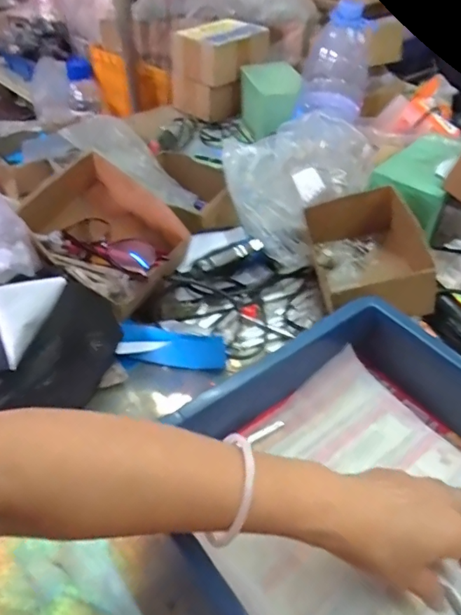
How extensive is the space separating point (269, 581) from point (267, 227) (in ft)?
1.315

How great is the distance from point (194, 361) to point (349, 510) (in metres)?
0.255

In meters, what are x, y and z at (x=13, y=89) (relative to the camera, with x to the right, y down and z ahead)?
(-0.772, -0.777, 1.730)

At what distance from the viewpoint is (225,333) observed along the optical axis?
546mm

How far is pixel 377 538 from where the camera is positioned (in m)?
0.281

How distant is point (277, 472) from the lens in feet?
0.941

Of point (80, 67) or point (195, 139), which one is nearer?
point (80, 67)

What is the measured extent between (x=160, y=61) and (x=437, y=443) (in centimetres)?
118.5

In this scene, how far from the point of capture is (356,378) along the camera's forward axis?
1.611ft

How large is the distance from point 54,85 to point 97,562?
4.796 ft

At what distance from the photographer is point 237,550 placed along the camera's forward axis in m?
0.378

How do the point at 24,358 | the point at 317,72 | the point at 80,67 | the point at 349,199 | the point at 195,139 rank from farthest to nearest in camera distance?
the point at 195,139, the point at 80,67, the point at 317,72, the point at 349,199, the point at 24,358

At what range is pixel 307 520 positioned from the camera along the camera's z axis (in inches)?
10.96

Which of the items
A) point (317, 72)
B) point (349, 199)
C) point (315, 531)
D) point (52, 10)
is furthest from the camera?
point (52, 10)

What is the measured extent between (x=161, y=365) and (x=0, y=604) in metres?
0.238

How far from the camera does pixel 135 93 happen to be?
1.308 metres

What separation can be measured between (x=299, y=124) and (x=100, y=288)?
0.359 m

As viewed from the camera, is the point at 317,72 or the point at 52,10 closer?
the point at 317,72

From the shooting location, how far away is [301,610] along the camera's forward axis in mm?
360

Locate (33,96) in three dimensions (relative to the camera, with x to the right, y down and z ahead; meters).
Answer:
(-0.582, -0.626, 1.438)

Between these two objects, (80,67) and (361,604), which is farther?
(80,67)

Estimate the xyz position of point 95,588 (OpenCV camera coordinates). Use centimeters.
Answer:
(-10.2, 21.2, 36.6)

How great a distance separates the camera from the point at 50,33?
1.542 metres
